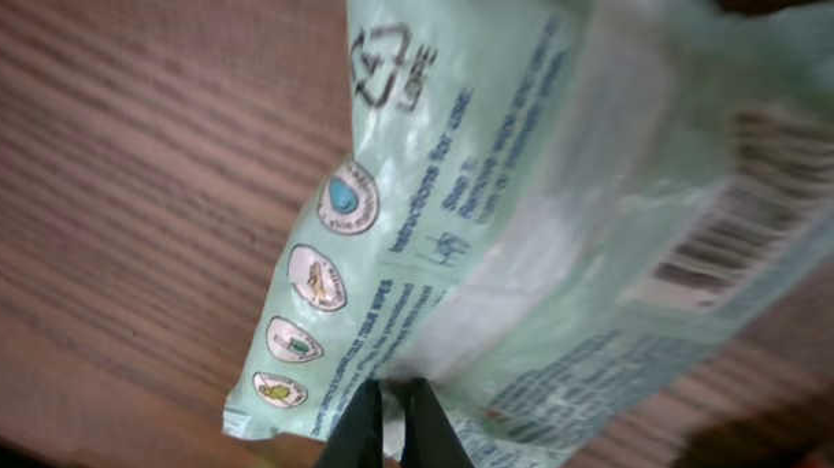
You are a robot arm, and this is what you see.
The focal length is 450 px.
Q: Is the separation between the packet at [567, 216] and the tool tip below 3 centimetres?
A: no
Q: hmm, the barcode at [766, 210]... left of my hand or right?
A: right
